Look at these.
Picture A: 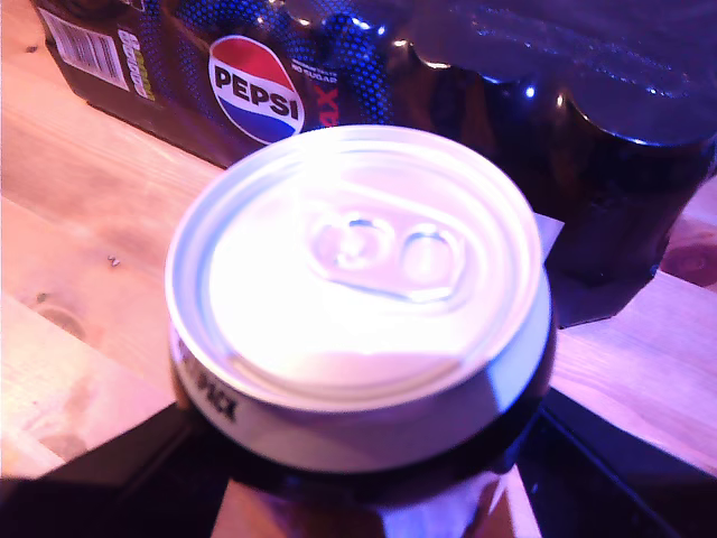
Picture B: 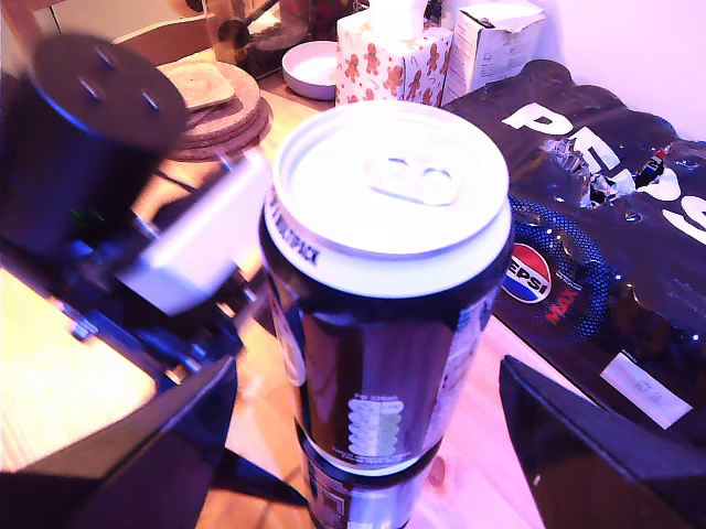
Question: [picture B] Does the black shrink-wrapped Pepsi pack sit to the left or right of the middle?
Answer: Right

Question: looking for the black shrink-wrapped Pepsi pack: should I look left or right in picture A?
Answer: Right

